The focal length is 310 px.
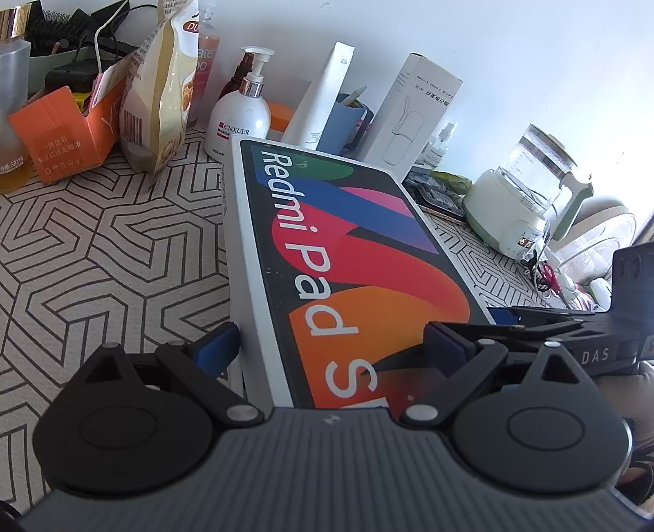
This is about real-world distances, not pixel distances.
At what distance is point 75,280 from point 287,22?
1.319 feet

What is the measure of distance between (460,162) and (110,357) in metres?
0.663

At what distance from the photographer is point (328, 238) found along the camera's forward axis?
17.5 centimetres

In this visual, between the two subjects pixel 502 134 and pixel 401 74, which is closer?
pixel 401 74

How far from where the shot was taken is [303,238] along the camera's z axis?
0.166 metres

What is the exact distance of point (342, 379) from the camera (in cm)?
11.9

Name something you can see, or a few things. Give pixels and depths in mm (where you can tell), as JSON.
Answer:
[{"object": "snack bag", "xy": [163, 94], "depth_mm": 198}, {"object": "glass kettle", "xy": [522, 204]}, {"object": "Redmi Pad box", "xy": [348, 262], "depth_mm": 169}, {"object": "white pump bottle", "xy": [241, 119], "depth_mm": 309}, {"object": "orange box", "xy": [66, 135]}]

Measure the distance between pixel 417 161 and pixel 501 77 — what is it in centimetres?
25.9

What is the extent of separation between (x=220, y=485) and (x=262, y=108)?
0.357m

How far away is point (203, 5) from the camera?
0.835ft

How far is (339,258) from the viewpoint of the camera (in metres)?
0.168

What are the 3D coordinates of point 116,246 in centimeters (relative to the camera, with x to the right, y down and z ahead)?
(-16.9, -0.5, 19.9)

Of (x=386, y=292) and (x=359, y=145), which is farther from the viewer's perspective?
(x=359, y=145)

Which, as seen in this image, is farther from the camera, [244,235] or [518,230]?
[518,230]

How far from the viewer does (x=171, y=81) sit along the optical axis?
0.653 feet

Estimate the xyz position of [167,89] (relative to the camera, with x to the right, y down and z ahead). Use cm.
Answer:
(-13.5, -13.5, 19.9)

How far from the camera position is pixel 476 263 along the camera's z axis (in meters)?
0.442

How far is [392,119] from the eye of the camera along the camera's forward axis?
14.95 inches
